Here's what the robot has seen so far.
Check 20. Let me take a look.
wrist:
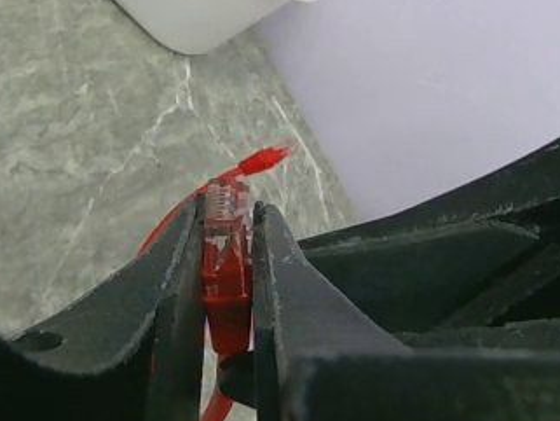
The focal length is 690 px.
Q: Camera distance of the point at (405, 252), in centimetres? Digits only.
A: 15.9
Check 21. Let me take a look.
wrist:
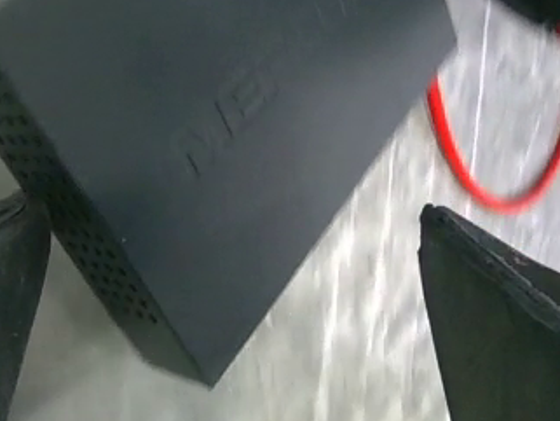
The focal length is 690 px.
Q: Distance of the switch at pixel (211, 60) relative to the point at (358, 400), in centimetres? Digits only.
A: 16.2
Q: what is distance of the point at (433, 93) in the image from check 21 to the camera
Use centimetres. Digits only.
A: 28.8
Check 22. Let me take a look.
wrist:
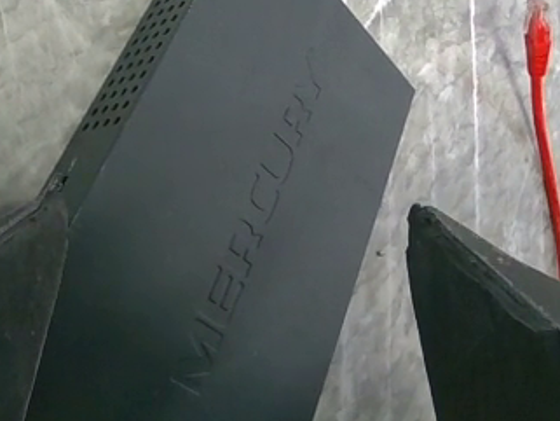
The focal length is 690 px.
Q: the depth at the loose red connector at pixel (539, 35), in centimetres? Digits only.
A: 33.8
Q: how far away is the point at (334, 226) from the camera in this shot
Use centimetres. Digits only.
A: 22.3
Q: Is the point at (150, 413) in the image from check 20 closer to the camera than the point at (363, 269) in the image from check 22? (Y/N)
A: Y
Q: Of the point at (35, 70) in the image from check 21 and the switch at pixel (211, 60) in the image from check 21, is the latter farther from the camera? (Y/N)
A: Y
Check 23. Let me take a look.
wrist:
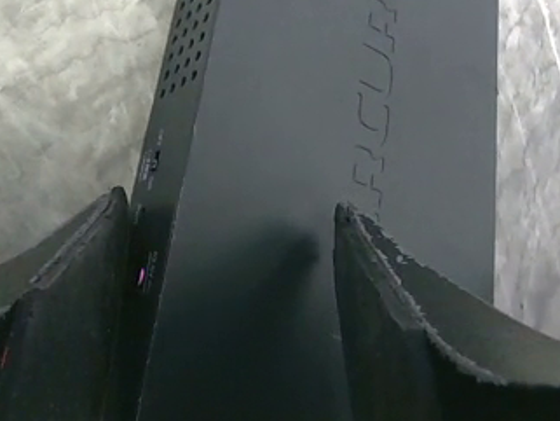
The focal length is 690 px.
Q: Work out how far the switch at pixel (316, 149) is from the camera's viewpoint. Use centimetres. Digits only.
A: 16.0
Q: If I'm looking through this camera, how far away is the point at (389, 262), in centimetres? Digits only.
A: 10.9
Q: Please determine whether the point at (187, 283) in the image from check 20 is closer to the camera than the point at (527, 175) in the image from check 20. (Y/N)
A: Y
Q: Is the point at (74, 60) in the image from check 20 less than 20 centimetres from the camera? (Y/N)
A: N
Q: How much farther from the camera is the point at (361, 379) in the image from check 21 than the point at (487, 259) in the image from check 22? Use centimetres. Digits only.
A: 15.6
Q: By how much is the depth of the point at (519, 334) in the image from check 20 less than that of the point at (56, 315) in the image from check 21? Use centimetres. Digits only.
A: 2.3
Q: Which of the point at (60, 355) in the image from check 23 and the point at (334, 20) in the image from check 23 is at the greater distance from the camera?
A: point at (334, 20) in the image from check 23
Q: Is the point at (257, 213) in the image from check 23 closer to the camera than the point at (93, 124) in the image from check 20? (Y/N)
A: Y
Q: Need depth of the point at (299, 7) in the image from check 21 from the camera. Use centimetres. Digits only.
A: 17.4
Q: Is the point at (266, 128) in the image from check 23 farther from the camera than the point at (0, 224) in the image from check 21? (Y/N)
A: Y
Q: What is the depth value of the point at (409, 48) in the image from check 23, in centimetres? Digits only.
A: 18.7
